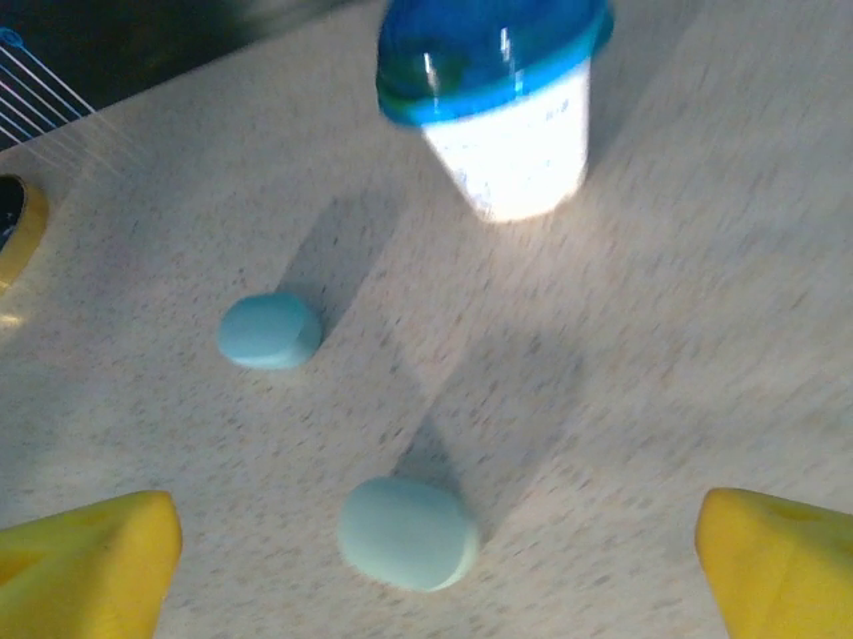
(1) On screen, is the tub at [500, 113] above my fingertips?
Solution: Yes.
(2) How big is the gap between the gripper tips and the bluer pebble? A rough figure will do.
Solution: 212mm in a straight line.
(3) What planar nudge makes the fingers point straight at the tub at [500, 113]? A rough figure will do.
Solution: Needs 27mm to the right and 56mm up to point at the tub.
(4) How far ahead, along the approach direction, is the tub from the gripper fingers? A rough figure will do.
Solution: I'd say 157mm.
